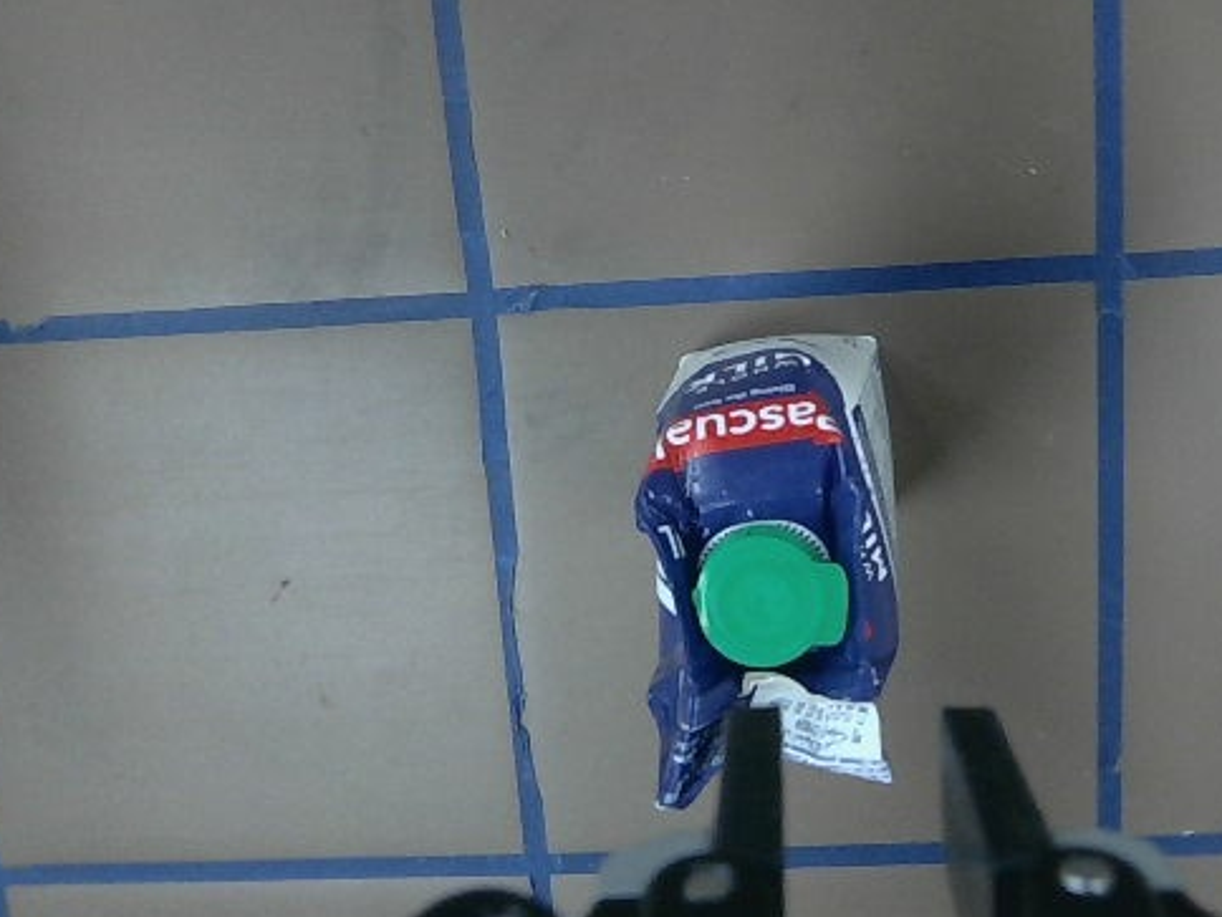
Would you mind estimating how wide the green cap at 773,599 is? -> Around 3.4cm.
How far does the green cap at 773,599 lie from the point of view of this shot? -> Around 26.5cm.
